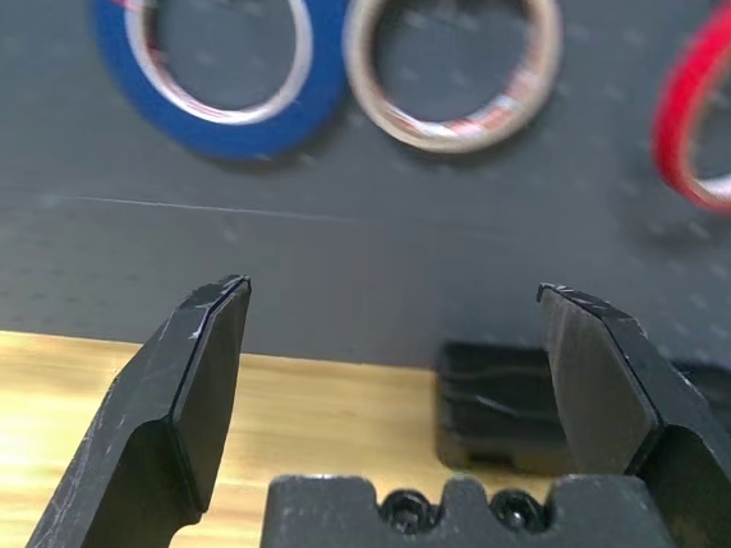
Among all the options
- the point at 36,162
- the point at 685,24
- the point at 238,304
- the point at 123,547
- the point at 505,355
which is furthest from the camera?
the point at 505,355

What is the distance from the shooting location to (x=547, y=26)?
212 mm

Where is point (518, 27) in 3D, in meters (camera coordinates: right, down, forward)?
(0.068, -0.110, 0.224)

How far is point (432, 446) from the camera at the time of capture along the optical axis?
12.77 inches

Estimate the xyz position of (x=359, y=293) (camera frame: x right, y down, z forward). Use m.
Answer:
(-0.005, 0.012, 0.330)

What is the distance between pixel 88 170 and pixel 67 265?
8.0 cm

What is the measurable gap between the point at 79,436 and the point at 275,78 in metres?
0.250

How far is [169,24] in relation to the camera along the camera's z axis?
0.229m

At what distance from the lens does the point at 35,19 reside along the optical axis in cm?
23.6

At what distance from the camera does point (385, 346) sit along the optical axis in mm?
360

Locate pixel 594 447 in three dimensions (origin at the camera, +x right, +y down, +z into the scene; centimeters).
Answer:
(4.3, 3.3, 9.6)

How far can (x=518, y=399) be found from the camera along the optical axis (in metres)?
0.322

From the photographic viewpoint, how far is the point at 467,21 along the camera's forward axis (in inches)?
8.85

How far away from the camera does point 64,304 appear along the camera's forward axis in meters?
0.353

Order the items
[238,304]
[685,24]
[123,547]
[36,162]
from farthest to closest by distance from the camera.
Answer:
[36,162], [685,24], [238,304], [123,547]

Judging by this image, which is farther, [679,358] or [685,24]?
[679,358]

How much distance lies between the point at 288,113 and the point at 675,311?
0.270 m

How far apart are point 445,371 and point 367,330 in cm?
5.9

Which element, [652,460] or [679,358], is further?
[679,358]

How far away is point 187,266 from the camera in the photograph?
325 millimetres

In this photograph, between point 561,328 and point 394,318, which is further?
point 394,318

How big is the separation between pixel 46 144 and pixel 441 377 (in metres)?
0.275

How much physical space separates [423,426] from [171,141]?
234 mm
